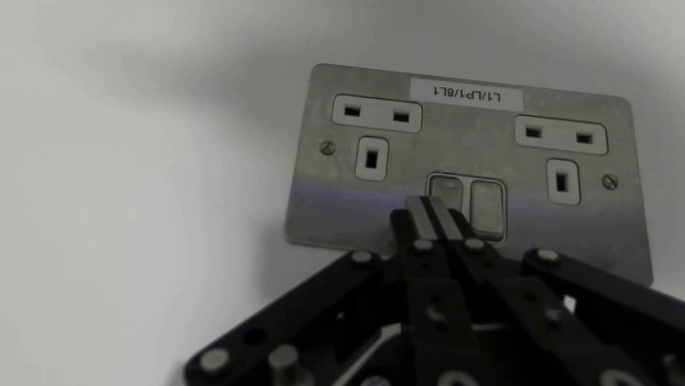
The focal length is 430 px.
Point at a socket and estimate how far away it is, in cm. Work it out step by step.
Location: (471, 148)
Endpoints: (297, 151), (642, 192)
Apparent span = √((642 − 297)² + (192 − 151)²) = 347 px
Real span ≈ 14.6 cm
Distance from the camera = focal length × real span / apparent span = 430 × 14.6 / 347 = 18.1 cm
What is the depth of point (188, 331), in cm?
16.1
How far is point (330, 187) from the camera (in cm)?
18.0
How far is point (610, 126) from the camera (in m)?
0.190
